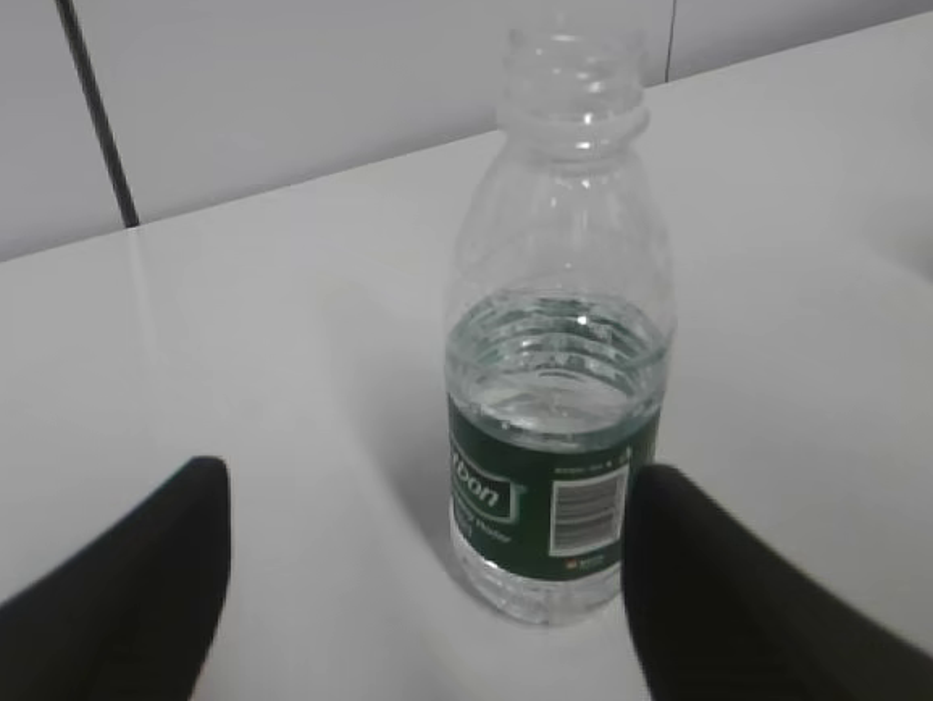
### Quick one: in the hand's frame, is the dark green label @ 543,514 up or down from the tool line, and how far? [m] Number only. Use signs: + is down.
0.054

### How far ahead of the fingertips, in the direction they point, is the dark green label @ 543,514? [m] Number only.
0.074

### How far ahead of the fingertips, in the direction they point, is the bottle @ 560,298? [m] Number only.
0.082

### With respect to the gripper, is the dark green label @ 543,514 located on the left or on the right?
right

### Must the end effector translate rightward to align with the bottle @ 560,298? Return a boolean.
True

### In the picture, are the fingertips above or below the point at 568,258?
Below

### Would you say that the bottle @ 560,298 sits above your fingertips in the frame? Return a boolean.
True

